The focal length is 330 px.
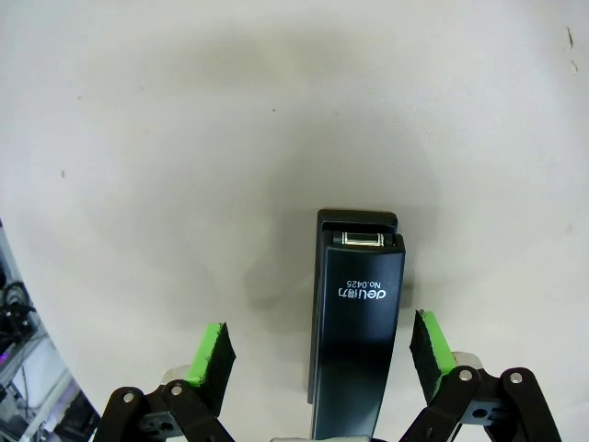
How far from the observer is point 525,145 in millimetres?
120

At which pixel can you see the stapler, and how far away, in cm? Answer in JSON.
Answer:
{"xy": [354, 305], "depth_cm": 11.7}

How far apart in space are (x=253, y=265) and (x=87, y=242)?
95mm

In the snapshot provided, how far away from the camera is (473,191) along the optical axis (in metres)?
0.131

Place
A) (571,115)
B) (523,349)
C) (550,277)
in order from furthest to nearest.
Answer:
1. (523,349)
2. (550,277)
3. (571,115)

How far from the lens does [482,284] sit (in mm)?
151

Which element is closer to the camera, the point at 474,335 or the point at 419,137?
the point at 419,137

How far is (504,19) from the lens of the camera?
0.099 m

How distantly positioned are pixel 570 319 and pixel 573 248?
5.8cm

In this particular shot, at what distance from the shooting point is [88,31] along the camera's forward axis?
0.113m

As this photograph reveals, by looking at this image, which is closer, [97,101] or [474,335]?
[97,101]

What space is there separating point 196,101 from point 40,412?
6.087 feet

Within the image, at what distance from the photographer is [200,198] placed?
143 mm

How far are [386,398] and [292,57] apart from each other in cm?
19.9

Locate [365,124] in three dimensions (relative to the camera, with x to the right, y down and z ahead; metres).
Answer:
(0.028, -0.040, 0.125)

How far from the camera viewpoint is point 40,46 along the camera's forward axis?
11.5cm

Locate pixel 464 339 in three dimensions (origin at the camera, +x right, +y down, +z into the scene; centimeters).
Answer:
(9.7, 6.5, 16.6)

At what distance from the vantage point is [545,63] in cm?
10.4
